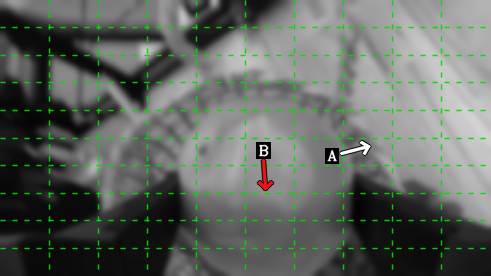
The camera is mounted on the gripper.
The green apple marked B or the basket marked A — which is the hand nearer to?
The green apple.
